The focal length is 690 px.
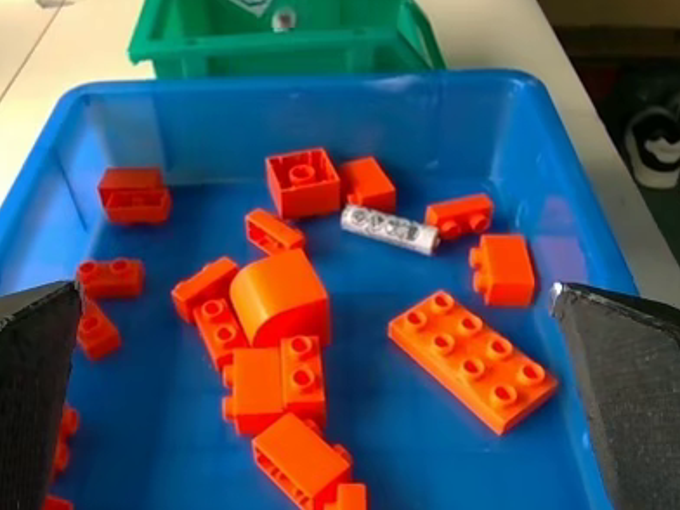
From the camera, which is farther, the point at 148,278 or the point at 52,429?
the point at 148,278

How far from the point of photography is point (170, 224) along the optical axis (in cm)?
33.9

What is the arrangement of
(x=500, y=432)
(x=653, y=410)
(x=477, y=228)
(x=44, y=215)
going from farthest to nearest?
(x=477, y=228)
(x=44, y=215)
(x=500, y=432)
(x=653, y=410)

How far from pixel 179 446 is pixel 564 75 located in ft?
1.162

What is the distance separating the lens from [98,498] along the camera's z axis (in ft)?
0.759

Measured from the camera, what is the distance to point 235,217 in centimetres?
34.3

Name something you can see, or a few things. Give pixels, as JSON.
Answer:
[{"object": "blue bin", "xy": [274, 110]}]

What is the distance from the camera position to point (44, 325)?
81 mm

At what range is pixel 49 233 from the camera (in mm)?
286

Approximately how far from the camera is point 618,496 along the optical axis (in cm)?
8.7

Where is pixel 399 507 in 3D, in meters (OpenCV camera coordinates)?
(0.020, 0.085, 0.233)

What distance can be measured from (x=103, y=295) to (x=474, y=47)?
33.2cm

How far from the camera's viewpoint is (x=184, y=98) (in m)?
0.337

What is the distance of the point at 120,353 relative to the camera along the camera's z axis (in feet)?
0.910

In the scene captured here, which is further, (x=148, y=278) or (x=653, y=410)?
(x=148, y=278)

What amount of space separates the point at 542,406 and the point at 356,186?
0.135 metres

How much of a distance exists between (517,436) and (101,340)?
16.4cm

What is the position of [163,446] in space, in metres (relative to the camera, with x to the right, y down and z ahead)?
(-0.065, 0.071, 0.247)
